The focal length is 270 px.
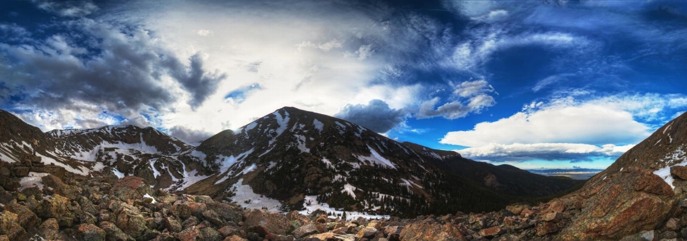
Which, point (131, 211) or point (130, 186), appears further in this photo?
point (130, 186)

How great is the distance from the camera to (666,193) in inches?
517

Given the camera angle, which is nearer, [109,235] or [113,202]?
[109,235]

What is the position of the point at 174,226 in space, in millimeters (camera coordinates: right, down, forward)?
(-10083, 6313, 16359)

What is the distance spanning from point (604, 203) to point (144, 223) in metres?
24.3

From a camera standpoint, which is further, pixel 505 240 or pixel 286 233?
pixel 286 233

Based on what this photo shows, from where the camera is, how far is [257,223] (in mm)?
19469

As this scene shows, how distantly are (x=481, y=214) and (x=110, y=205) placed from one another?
28871mm

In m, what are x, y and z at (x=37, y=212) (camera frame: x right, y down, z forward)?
(-15.16, 4.58, 13.57)

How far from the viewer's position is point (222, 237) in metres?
16.9

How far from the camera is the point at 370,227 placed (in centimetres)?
2019

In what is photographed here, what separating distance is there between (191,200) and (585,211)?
85.8 ft

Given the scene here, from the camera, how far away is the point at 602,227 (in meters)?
12.3

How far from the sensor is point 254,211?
2123cm

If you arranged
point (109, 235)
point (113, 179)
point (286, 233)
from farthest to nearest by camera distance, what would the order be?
point (113, 179) → point (286, 233) → point (109, 235)

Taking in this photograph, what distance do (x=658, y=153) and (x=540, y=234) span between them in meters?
102

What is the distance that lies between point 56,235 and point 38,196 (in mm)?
4148

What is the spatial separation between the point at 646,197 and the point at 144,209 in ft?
88.6

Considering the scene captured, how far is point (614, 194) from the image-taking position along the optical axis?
13.4 meters

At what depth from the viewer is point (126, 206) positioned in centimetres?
1664

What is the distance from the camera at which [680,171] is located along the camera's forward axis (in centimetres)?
1692

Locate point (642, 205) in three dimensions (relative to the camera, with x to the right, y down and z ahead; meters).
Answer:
(13.07, 3.70, 11.98)

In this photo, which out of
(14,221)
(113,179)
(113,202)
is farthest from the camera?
(113,179)
